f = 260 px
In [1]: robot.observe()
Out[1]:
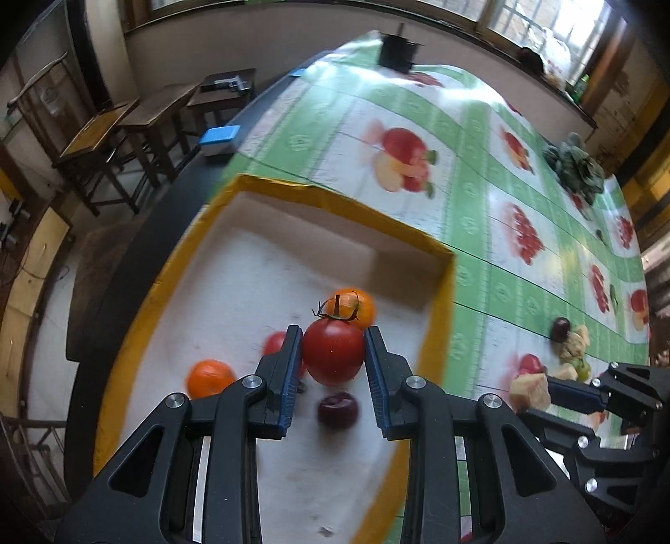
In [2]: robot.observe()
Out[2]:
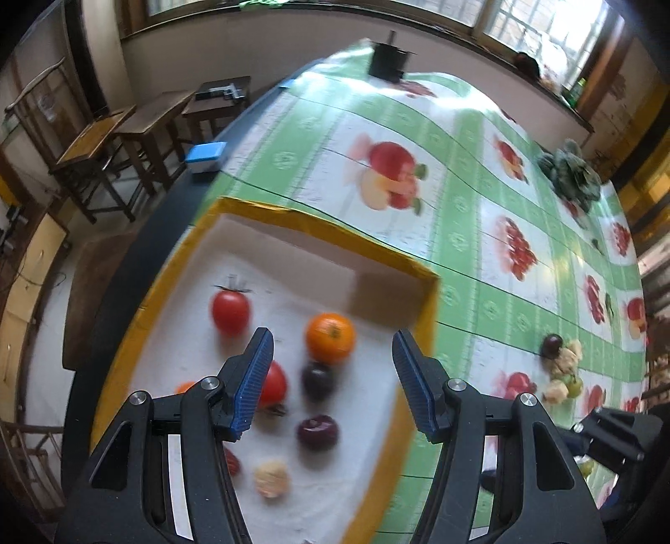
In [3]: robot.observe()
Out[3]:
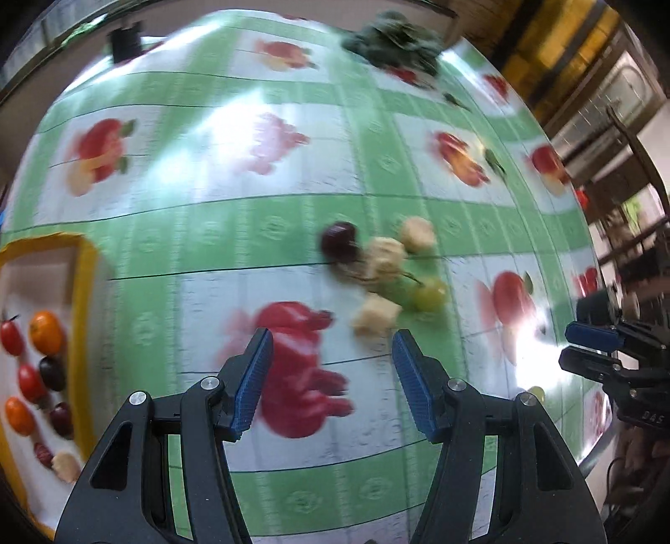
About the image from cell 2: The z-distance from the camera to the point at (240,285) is 19 centimeters.
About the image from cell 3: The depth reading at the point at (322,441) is 14 centimeters.
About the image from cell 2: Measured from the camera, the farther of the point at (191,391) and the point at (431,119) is the point at (431,119).
